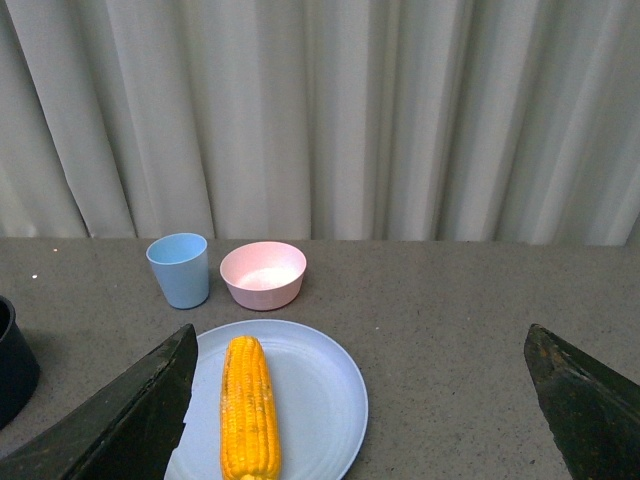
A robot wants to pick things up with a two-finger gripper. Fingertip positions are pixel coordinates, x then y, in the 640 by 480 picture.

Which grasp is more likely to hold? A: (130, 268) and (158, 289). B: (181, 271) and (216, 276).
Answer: B

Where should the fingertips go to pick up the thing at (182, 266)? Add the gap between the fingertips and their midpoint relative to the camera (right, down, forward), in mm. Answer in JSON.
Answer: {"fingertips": [[150, 287], [216, 268]], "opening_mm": 86, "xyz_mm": [-178, 43, 521]}

